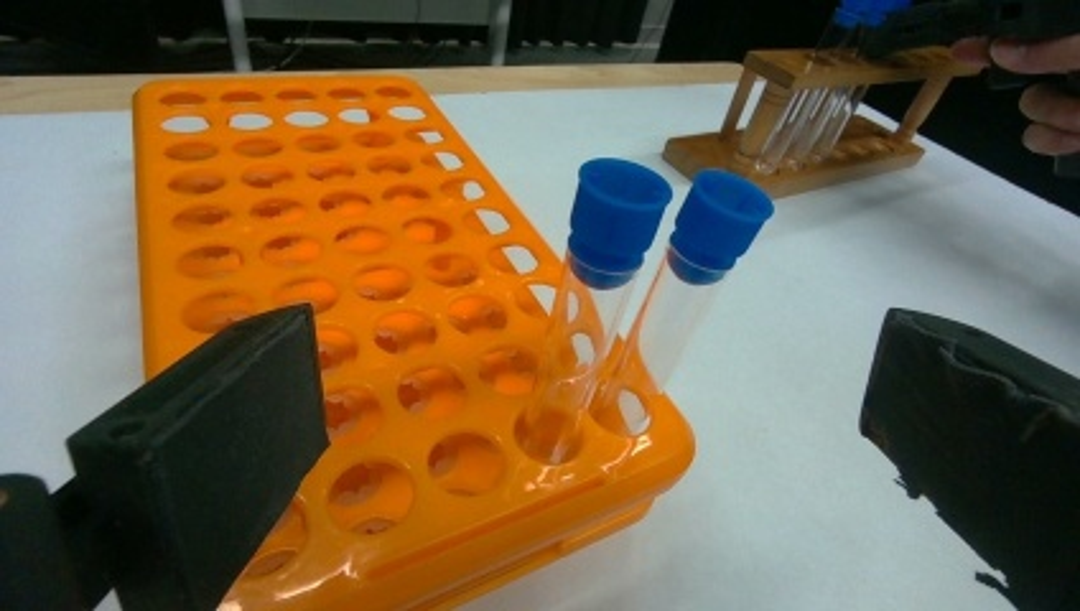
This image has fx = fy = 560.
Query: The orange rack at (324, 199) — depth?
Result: Somewhere near 199 millimeters.
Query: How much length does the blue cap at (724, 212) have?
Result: I'd say 23 millimeters.
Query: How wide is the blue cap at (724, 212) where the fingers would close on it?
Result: 15 millimeters wide.
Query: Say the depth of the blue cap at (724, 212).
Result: Looks like 103 millimeters.
